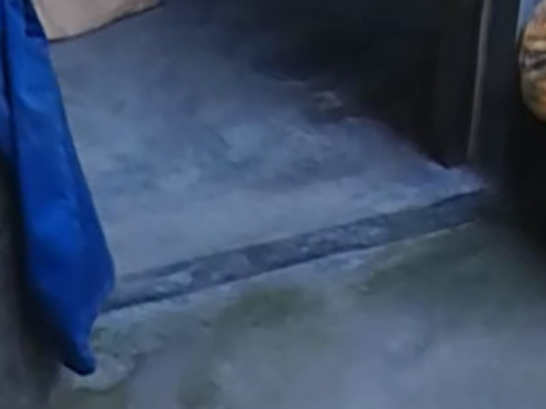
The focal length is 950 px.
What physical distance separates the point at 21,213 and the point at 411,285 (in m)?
0.672

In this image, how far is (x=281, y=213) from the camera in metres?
1.457

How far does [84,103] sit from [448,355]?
83.5 cm

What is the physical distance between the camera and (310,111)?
176.6 cm

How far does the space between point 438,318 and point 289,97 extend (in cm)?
62.7

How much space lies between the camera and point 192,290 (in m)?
1.385

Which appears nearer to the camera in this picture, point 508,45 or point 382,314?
point 382,314

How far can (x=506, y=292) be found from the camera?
138.6 cm

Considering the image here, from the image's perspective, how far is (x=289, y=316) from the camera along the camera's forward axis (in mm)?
1343

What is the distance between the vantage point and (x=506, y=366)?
124.9 centimetres

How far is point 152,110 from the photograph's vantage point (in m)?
1.751

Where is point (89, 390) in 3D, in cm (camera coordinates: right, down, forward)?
(-23.0, 23.3, 123.7)

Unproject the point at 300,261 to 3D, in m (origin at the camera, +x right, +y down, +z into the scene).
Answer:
(0.042, 0.085, 1.435)

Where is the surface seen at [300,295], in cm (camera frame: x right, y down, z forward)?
(4.0, 13.0, 137.9)

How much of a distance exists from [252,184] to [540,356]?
529 millimetres

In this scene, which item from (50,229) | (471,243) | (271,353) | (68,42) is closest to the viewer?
(50,229)

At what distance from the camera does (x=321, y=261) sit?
4.735 ft

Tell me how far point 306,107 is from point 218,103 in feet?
0.550

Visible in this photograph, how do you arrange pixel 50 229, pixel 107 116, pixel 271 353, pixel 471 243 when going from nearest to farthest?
pixel 50 229
pixel 271 353
pixel 471 243
pixel 107 116

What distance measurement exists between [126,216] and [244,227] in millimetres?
186

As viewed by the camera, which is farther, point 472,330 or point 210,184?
point 210,184

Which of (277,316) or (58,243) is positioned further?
(277,316)

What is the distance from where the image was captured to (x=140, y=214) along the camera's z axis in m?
1.461
